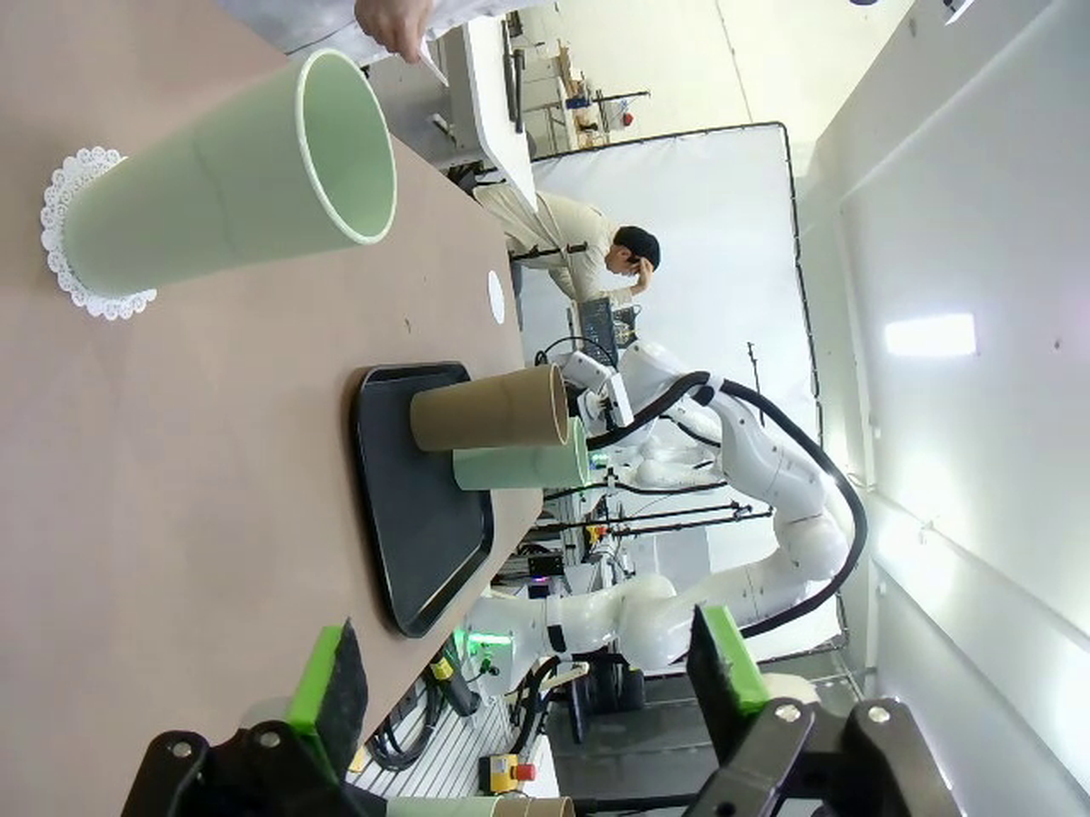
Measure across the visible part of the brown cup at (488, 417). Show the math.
True span ≈ 6.9 cm
Edges: (487, 378), (490, 446)
Apparent span = √((490 − 487)² + (446 − 378)²) = 68 px
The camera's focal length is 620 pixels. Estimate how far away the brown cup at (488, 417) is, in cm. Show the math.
Depth = focal length × true span / apparent span = 620 × 6.9 / 68 = 62.9 cm
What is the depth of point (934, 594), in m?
2.86
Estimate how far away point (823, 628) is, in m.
3.35
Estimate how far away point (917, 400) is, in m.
3.01
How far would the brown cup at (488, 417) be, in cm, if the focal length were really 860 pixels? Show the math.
Depth = focal length × true span / apparent span = 860 × 6.9 / 68 = 87.3 cm
